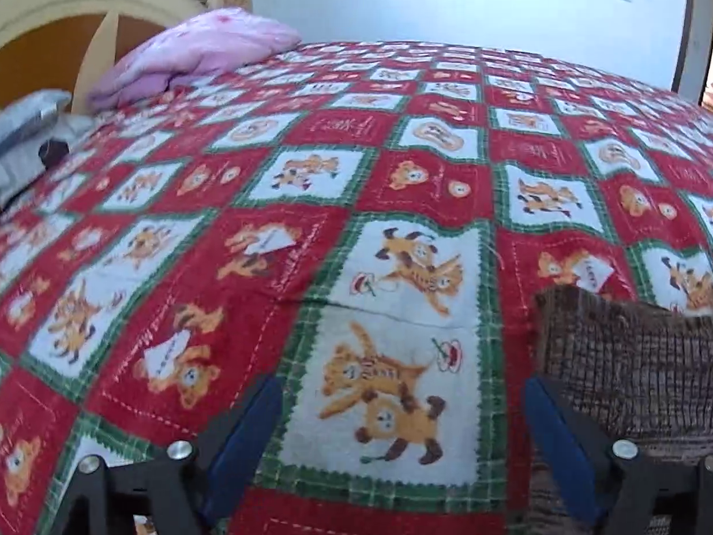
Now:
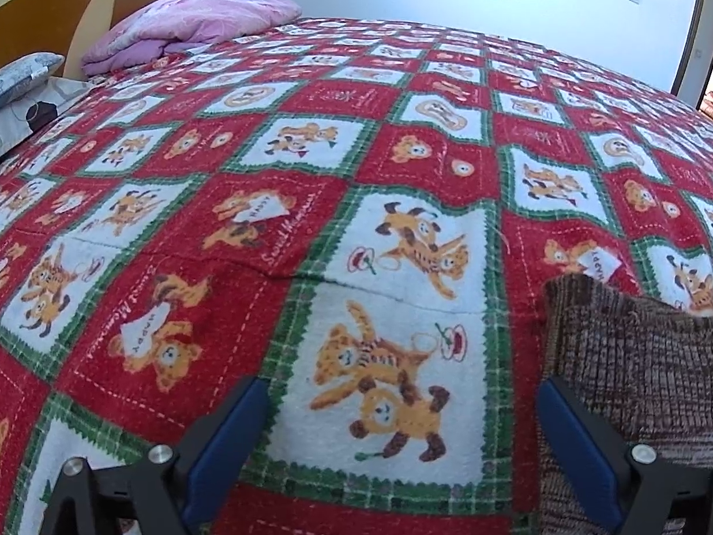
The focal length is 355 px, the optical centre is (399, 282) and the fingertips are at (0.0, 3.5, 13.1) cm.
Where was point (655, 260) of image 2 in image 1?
[649, 263]
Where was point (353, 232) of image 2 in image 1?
[355, 259]
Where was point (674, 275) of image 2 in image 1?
[669, 277]
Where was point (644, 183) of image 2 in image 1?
[639, 187]
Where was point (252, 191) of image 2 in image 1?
[261, 225]
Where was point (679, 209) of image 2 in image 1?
[676, 210]
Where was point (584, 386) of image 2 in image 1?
[572, 387]
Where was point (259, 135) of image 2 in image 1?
[265, 169]
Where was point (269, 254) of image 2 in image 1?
[278, 282]
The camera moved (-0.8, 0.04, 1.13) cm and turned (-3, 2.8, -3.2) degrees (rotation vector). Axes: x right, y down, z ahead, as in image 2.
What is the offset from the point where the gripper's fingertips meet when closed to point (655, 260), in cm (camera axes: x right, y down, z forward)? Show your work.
In image 1: (649, 263)
Lens distortion: too large to triangulate
Depth ≈ 16.1 cm
Right of the camera ≈ 14.4 cm
Down from the camera ≈ -1.2 cm
From the fingertips = (right, down, depth) − fingertips = (14.4, -1.2, 16.1) − (0.0, 3.5, 13.1) = (14.4, -4.7, 3.0) cm
Between the fingers? no
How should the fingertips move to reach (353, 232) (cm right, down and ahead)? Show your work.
In image 1: (355, 259)
Lens distortion: small
Without the rotation = (355, 259) rotated by (3, -2.8, 3.2) degrees = (339, 237)
Disparity in x = 339 − 353 = -14 px
Pixels from centre = 339 − 399 = -60 px
Depth = (focal length × move right − pixels from centre × move ahead) / disparity = (355 × (-0.8) − (-60) × 1.13) / (-14) = (-284 − (-67.8)) / (-14) = -216.2 / (-14) = 15.4 cm
Right of the camera = (x − centre x) × depth / focal length = (353 − 399) × 15.4 / 355 = -2.0 cm
Down from the camera = (y − centre y) × depth / focal length = (232 − 282) × 15.4 / 355 = -2.2 cm
From the fingertips = (right, down, depth) − fingertips = (-2.0, -2.2, 15.4) − (0.0, 3.5, 13.1) = (-2.0, -5.7, 2.3) cm
Between the fingers? no
